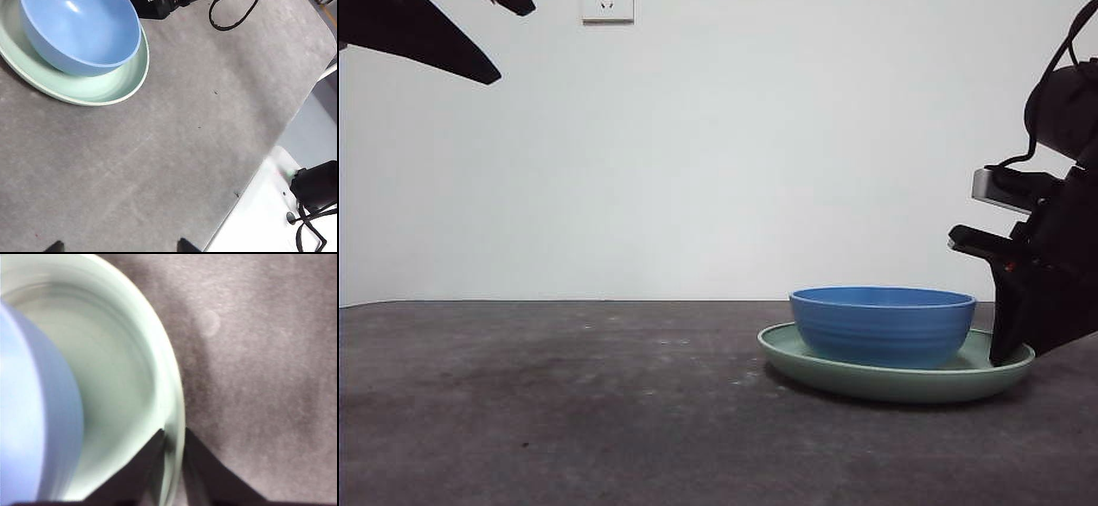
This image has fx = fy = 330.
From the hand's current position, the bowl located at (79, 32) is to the left.
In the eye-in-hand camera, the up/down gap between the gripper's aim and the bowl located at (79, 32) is 3.4 inches up.
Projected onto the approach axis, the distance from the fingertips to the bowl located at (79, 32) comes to 13.3 inches.
